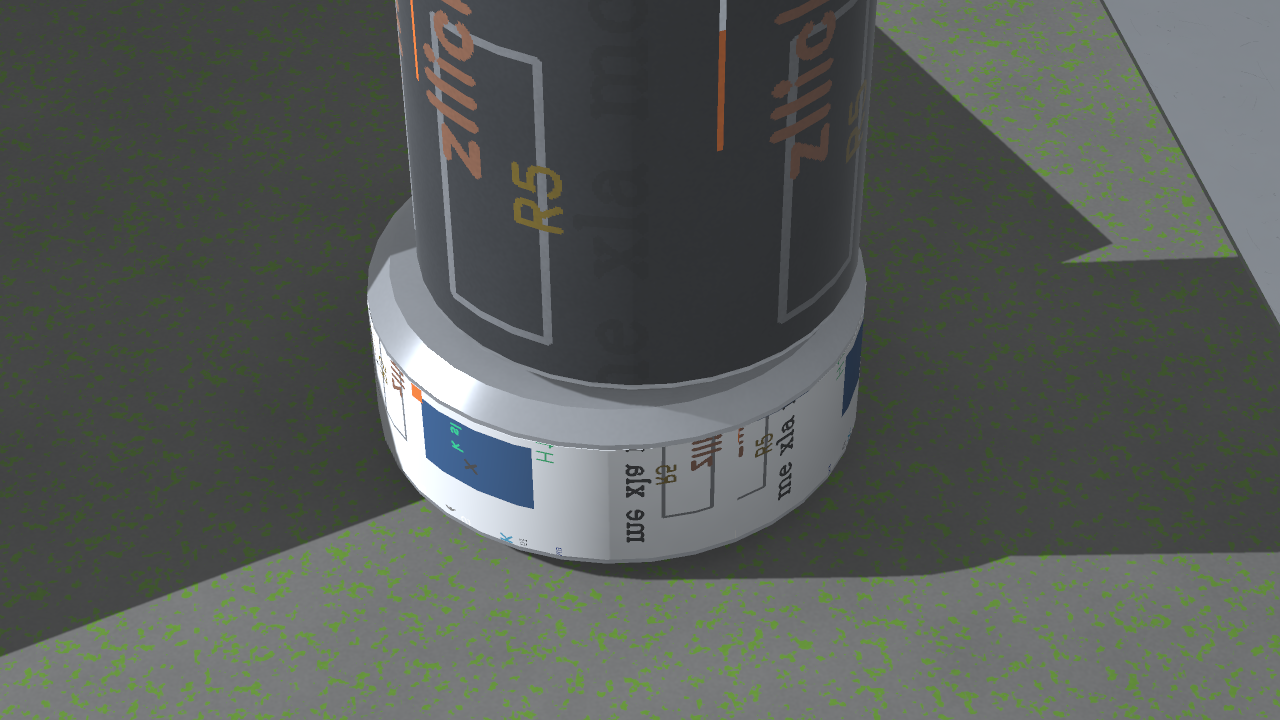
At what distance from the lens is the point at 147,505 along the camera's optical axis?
1.350 ft

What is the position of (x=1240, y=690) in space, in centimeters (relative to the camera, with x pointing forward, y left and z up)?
(38.0, -9.5, -5.2)

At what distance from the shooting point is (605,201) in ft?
1.150

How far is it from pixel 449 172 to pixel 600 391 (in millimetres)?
44

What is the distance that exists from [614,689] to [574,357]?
0.054 metres

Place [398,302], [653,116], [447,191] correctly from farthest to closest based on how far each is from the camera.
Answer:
1. [398,302]
2. [447,191]
3. [653,116]

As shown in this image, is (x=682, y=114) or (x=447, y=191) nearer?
(x=682, y=114)

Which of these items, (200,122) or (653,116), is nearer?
(653,116)

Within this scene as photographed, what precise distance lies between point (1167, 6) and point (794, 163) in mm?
1913

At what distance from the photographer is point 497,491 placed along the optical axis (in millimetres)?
391

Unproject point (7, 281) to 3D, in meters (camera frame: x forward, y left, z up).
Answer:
(0.456, 0.120, 0.015)

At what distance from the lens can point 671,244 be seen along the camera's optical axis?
356mm

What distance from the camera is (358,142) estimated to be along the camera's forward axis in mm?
489

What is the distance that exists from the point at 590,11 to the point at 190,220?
16.4 centimetres

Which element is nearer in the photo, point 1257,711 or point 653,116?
point 653,116

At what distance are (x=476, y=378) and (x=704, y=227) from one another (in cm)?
5.1

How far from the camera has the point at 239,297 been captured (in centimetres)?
45.2

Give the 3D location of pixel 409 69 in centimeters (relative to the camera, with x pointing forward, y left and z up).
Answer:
(36.3, 3.5, 4.4)

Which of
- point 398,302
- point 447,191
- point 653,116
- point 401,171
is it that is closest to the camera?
point 653,116

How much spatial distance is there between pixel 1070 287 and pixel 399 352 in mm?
136

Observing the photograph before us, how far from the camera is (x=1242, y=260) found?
0.461m

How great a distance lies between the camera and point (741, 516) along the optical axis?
1.297 ft

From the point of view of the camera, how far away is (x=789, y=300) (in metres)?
0.374
